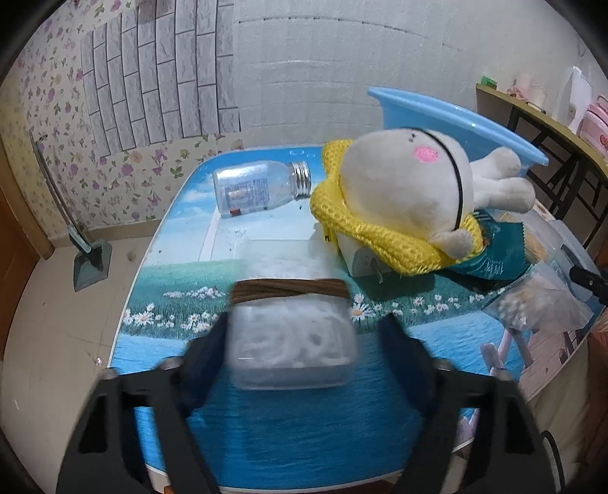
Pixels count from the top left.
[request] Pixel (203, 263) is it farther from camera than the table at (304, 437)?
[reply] Yes
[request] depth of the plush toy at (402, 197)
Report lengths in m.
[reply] Estimated at 0.093 m.
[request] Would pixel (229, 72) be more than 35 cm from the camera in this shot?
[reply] Yes
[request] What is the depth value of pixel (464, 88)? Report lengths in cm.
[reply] Roughly 55.5 cm from the viewpoint.
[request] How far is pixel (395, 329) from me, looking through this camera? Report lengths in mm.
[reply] Close to 93 mm.
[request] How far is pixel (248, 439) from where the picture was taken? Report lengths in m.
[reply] I'd estimate 0.078 m.
